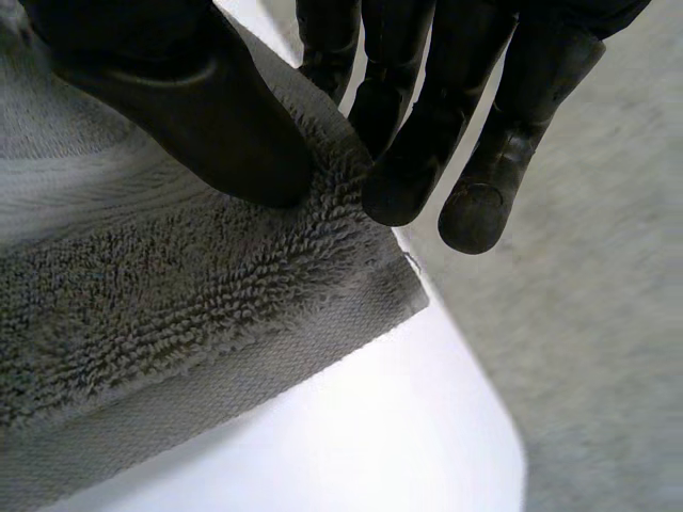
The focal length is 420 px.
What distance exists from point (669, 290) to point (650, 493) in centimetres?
24.4

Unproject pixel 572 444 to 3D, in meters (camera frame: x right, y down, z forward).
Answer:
(0.291, 0.238, 0.516)

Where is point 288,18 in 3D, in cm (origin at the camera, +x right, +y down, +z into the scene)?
(-6.9, -32.7, 58.4)

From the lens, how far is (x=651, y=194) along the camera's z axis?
0.434 m

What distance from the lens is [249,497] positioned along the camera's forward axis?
0.667ft

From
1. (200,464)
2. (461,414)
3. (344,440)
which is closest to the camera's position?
(200,464)

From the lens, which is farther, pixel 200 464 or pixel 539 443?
pixel 539 443

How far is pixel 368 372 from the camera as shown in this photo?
33.3 centimetres

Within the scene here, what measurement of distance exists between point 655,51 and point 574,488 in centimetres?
50.8

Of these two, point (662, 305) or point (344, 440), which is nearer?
point (344, 440)

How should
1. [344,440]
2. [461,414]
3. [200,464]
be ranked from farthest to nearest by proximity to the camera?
1. [461,414]
2. [344,440]
3. [200,464]

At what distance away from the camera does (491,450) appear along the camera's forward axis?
1.493 feet

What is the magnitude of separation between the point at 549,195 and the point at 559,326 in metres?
0.157

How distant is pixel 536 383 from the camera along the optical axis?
52.3 cm

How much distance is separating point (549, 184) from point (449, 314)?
0.659ft

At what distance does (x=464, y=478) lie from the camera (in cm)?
37.8

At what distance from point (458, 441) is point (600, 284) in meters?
0.242

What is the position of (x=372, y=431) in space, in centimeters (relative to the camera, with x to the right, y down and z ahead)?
(2.5, 12.9, 30.1)

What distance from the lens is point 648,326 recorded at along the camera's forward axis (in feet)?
1.499

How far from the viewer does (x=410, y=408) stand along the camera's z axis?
1.174 feet

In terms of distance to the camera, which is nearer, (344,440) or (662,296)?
(344,440)

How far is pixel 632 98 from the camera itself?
426 mm

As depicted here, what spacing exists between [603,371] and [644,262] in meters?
0.135
